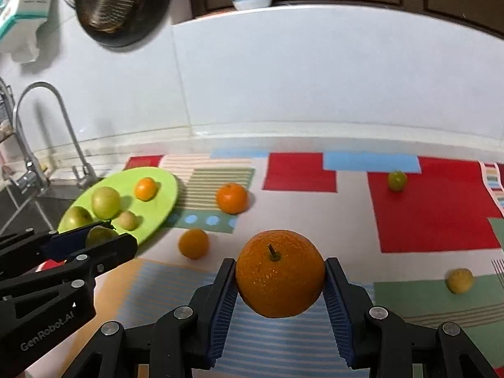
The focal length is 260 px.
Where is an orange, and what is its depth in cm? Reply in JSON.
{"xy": [279, 268], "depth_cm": 9.7}
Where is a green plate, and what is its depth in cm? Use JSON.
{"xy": [151, 212], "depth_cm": 32.3}
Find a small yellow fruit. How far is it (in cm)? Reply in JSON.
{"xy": [458, 279], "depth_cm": 19.1}
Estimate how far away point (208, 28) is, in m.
0.314
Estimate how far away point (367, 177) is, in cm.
35.9
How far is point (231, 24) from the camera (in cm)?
30.8
